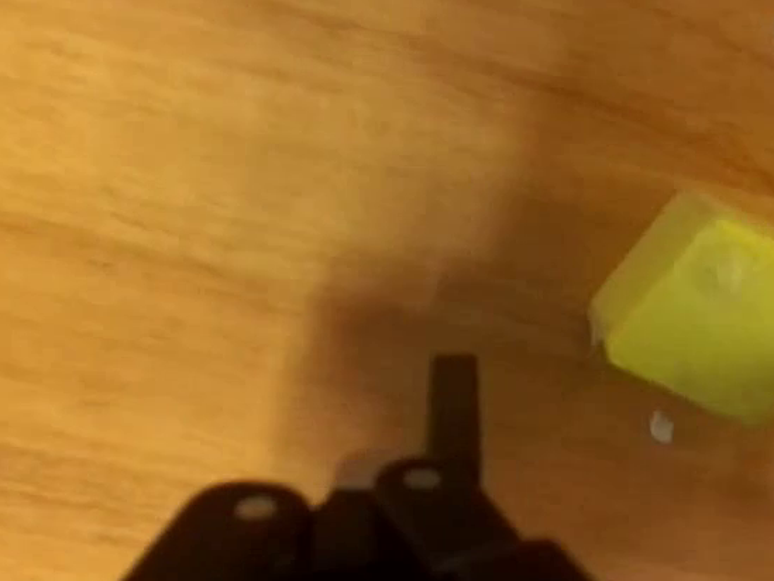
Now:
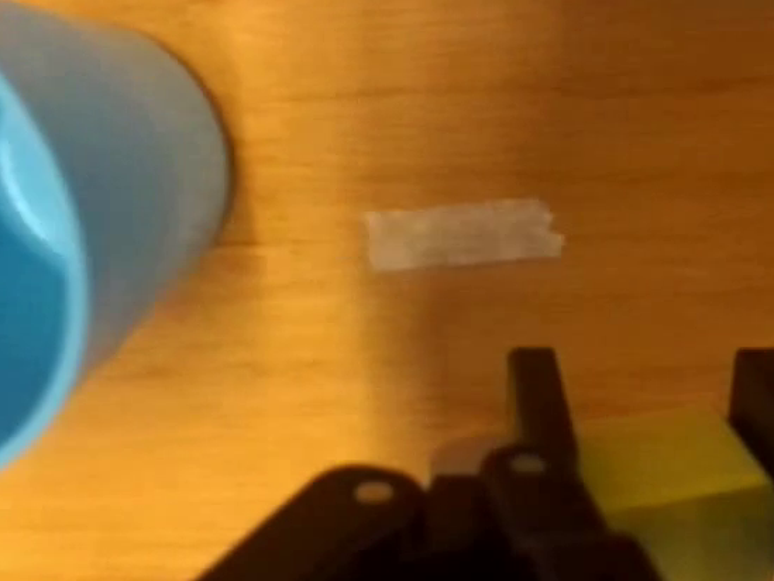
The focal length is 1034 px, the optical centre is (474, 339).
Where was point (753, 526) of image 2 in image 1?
moved
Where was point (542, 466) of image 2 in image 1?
on the gripper
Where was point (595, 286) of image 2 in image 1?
out of view
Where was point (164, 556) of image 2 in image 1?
out of view
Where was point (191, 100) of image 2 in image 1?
out of view
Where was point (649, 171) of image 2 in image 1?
out of view
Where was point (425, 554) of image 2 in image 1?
on the gripper
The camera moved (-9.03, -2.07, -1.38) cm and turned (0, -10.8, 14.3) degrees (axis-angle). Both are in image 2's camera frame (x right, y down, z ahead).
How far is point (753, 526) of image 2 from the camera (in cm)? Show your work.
In image 1: it moved, so can't triangulate
Depth by eye ≈ 14.4 cm
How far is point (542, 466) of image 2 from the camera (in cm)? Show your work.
In image 1: it moves with the camera, so can't triangulate
Depth by eye ≈ 12.6 cm
